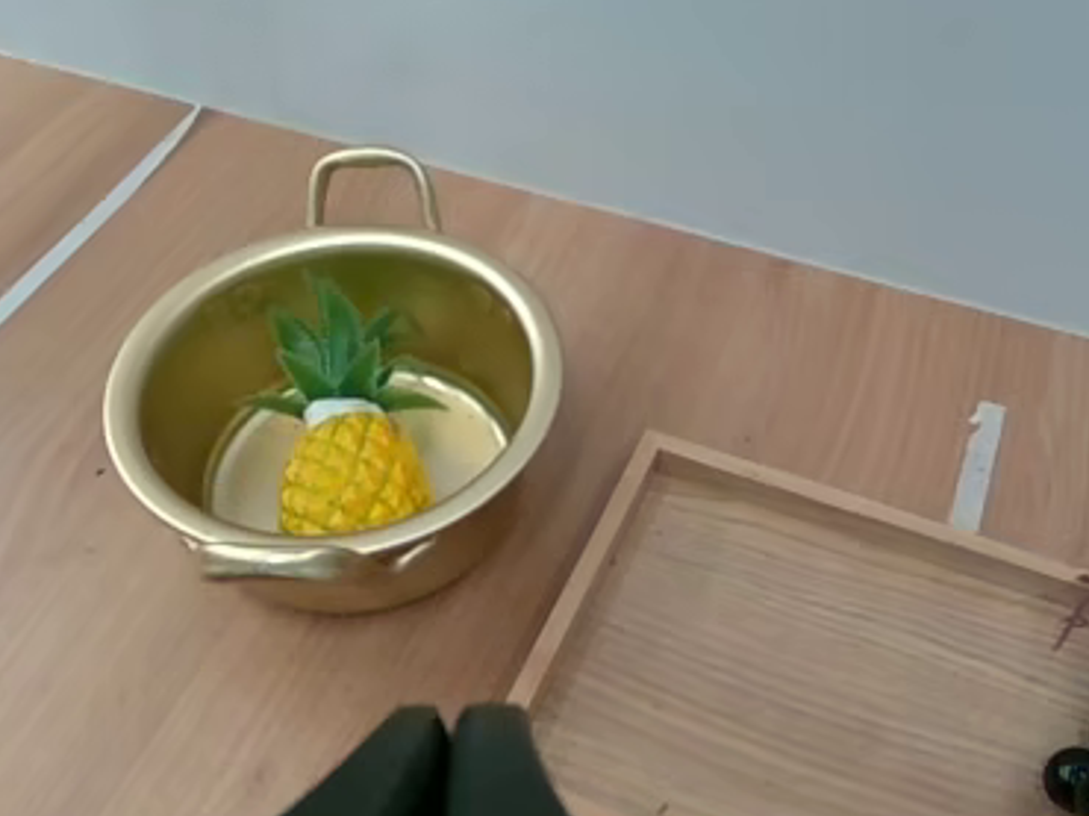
Exceeds 29 cm in width: the golden pot at (201, 458)? No
What's the depth to the yellow pineapple at (351, 478)? (Unit: centimetres) Answer in a sentence. I'd estimate 42.6 cm.
Estimate, in the real 3D scene, the distance from the golden pot at (201, 458) to the yellow pineapple at (351, 478). (Unit: centimetres) Tell me briefly. About 7.6 cm, straight-line.
